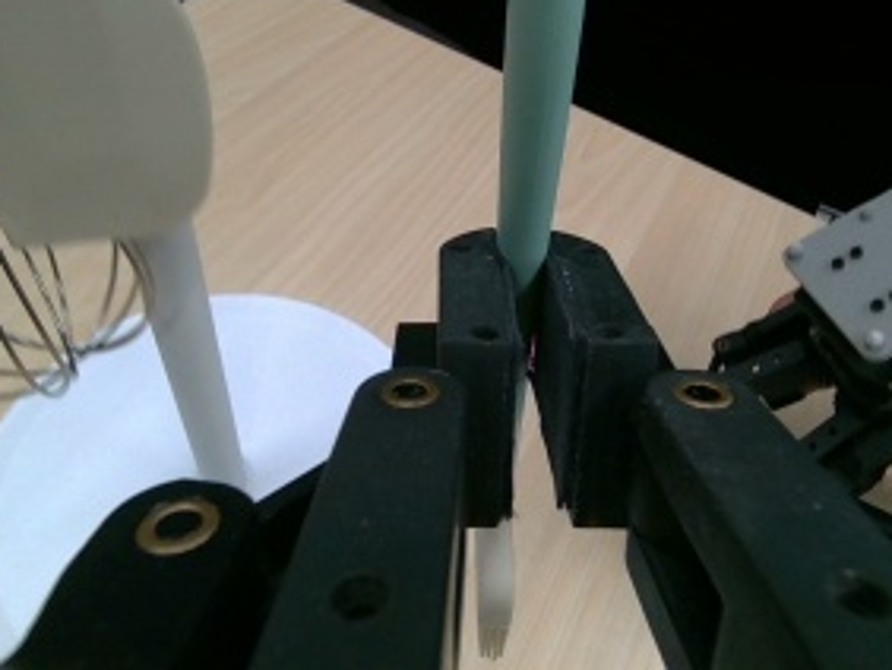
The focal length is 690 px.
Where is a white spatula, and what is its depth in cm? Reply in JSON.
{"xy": [42, 26], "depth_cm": 10.5}
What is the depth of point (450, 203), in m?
0.461
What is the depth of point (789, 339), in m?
0.307
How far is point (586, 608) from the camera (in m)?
0.312
